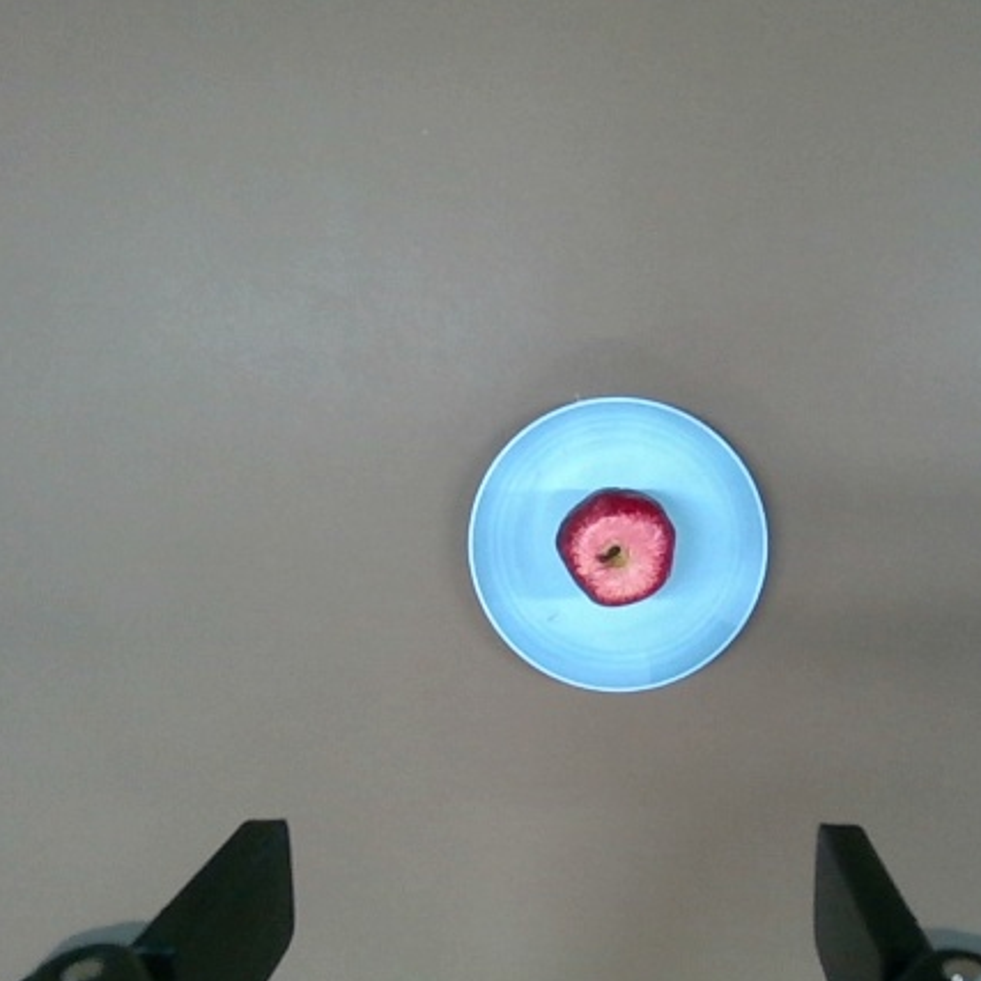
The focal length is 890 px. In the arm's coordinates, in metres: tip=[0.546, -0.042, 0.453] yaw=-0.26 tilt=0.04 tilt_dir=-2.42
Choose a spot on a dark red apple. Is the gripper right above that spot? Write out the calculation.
Dark red apple: pixel (614, 541)
Where the gripper would land: (607, 567)
Gap right in the picture ≈ 0.004 m
Gap up in the picture ≈ 0.016 m
Picture right, in the arm's axes = (cos(yaw), sin(yaw)) = (cos(-0.26), sin(-0.26)) = (0.966, -0.257)
Picture up, in the arm's axes = (-sin(yaw), cos(yaw)) = (0.257, 0.966)
Move = gap right × picture right + gap up × picture up = 0.004 × (0.966, -0.257) + 0.016 × (0.257, 0.966) = (0.008, 0.014) m
Goal = tip + move = (0.546, -0.042) + (0.008, 0.014) = (0.554, -0.028) m
Length of the move = √(0.008² + 0.014²) = 0.016 m
Lined up (within 0.02 m)? 0.016 < 0.02, so yes
